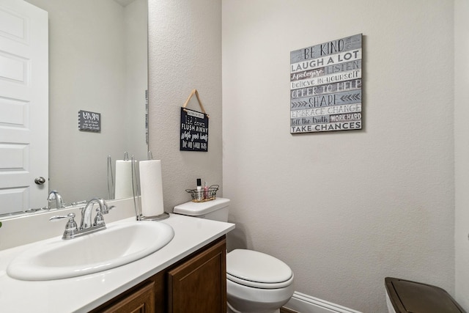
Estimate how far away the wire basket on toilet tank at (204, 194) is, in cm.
156.0
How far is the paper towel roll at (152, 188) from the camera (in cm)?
114.1
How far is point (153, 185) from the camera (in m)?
1.206
